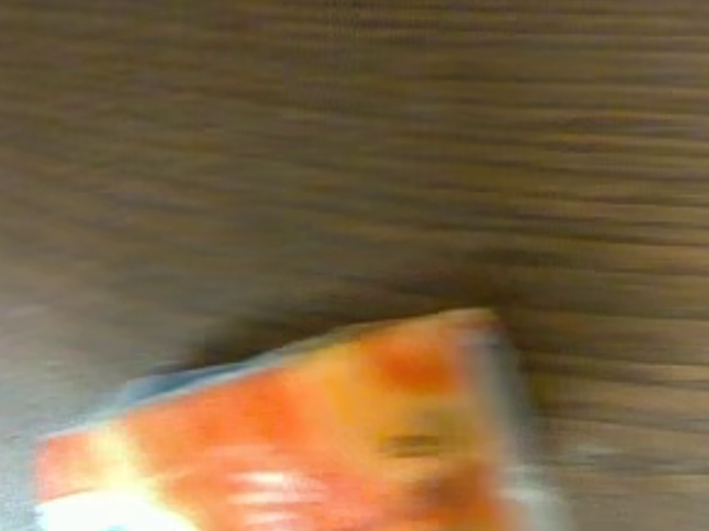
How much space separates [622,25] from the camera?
0.119 m

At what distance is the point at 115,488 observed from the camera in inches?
5.08

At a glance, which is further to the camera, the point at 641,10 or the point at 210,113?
the point at 210,113

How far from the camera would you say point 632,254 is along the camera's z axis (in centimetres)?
11.9

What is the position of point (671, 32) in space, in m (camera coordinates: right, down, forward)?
(0.048, -0.035, 0.116)

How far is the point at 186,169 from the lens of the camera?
0.487 feet

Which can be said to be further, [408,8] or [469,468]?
[408,8]

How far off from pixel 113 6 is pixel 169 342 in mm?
63

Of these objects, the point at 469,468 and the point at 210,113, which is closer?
the point at 469,468

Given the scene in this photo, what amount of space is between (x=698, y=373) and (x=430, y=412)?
42 millimetres

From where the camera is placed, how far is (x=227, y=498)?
12.1 centimetres

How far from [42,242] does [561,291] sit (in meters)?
0.101

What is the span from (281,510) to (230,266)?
1.86 inches

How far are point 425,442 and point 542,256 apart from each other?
35 millimetres

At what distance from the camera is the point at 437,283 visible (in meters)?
0.131

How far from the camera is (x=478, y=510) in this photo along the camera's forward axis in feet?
0.361

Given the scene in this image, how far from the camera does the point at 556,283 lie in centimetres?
12.3

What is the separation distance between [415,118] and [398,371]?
4.4 cm

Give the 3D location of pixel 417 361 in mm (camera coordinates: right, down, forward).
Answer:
(9, 14, 113)

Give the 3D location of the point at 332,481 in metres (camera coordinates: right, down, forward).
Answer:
(-0.003, 0.032, 0.115)

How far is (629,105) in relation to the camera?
11.9 cm
